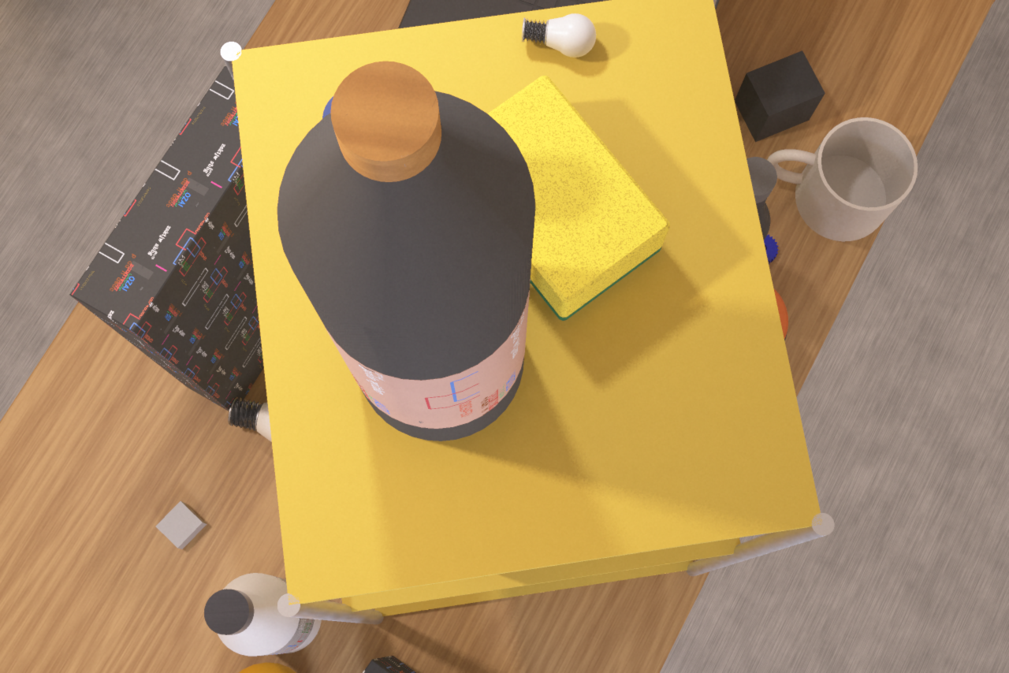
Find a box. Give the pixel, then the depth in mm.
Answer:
[188, 260], 804 mm

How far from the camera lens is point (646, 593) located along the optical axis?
104.0cm

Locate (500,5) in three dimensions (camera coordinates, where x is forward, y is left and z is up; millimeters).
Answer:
(1158, 4, 315)

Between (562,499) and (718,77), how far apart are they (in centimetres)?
25.1

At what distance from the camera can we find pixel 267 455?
1.067 metres

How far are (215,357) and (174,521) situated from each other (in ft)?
0.571

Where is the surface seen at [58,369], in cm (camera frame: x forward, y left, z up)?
(108.6, 39.7, -2.9)

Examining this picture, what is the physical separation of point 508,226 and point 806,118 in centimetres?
80.6

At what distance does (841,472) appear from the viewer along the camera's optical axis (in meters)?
1.809

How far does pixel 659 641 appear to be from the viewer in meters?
1.030

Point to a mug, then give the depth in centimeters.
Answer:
(855,174), 112.6 centimeters

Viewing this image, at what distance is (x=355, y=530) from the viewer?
0.619m

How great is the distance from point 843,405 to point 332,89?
1327mm

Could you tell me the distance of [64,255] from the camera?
1887 millimetres

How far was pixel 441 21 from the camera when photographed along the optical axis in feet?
3.786

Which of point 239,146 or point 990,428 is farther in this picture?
point 990,428

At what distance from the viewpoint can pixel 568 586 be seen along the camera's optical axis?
1.033 m

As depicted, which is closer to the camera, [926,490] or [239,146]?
[239,146]

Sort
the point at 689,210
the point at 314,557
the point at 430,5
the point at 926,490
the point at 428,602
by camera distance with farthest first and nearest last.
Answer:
the point at 926,490
the point at 430,5
the point at 428,602
the point at 689,210
the point at 314,557
